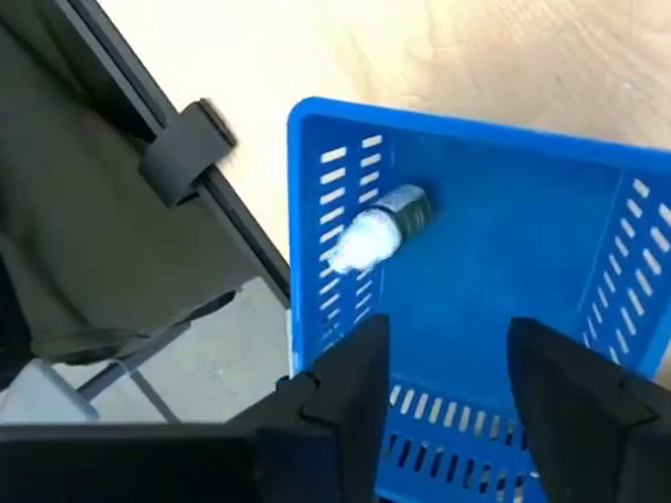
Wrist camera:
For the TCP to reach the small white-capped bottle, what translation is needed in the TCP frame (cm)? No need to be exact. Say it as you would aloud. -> Two centimetres to the left, one centimetre up and six centimetres forward.
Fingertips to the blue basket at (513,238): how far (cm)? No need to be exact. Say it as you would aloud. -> Nine centimetres.
